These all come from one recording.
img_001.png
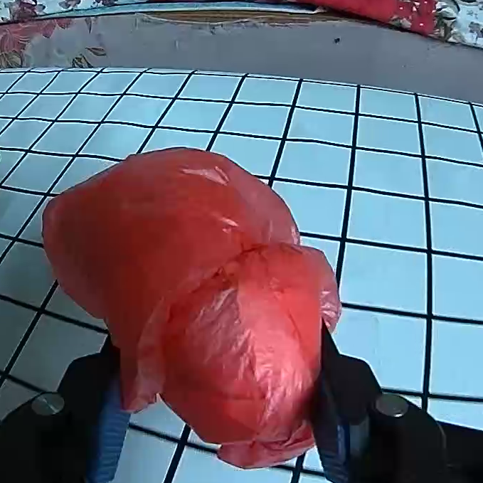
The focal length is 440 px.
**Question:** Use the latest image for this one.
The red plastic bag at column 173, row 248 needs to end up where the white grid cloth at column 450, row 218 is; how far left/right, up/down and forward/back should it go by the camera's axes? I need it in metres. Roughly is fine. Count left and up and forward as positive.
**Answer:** (-0.14, 0.00, 0.11)

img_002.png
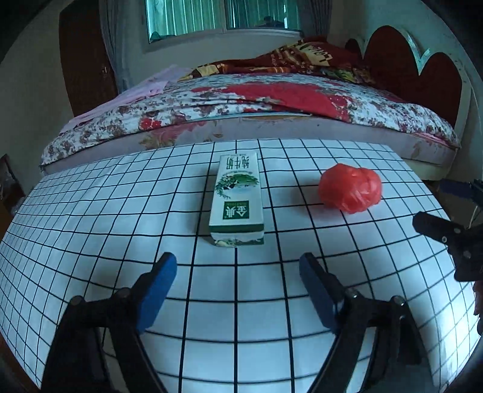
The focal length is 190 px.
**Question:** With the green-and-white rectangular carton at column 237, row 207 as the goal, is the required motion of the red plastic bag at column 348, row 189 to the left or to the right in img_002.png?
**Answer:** left

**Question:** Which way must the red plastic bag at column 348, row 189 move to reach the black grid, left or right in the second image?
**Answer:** left

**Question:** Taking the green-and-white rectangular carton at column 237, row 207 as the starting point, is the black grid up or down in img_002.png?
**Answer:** down

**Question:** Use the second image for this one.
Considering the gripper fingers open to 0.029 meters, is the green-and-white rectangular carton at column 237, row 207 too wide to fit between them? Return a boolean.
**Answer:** True

